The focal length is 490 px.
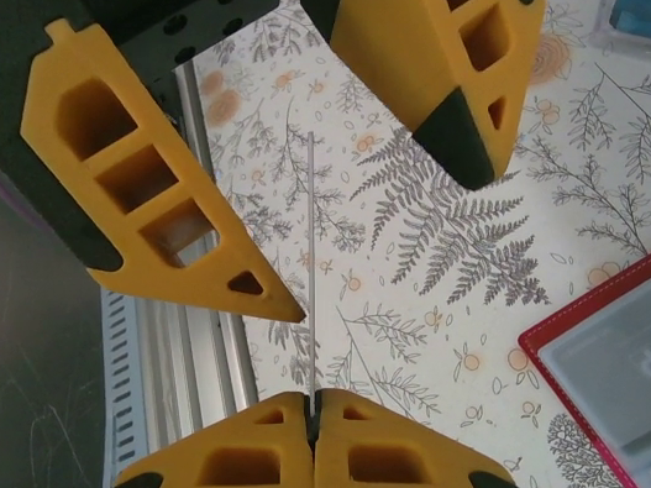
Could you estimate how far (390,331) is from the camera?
299 millimetres

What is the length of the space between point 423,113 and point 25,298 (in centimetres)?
50.5

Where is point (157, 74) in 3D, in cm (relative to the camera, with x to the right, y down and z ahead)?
(-4.7, -4.7, 13.3)

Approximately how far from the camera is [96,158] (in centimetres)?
7.6

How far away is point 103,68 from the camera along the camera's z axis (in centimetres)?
7.4

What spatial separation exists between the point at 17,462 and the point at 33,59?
1.486ft

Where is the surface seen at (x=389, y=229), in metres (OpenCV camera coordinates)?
(0.043, -0.010, 0.326)

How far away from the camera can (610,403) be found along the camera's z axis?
0.229 meters

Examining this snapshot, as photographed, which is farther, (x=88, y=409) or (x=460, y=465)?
(x=88, y=409)

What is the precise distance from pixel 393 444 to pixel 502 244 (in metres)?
0.238

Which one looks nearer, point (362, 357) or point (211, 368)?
point (362, 357)

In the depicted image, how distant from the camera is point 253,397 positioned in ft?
1.074

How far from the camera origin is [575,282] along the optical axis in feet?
0.864

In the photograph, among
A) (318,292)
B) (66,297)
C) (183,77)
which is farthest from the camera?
(183,77)

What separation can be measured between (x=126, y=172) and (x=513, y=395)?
9.34 inches

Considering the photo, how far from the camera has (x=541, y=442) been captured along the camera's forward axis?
24.3 cm

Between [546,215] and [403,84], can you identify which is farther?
[546,215]

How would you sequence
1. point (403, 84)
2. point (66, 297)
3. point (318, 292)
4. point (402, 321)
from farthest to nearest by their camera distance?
point (66, 297), point (318, 292), point (402, 321), point (403, 84)

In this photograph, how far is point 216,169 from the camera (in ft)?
1.396

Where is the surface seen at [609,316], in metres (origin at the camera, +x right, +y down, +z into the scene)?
(0.139, 0.036, 0.241)

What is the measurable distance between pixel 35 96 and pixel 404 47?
72 mm

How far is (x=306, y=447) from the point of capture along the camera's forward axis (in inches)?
2.76

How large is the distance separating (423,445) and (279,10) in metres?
0.477
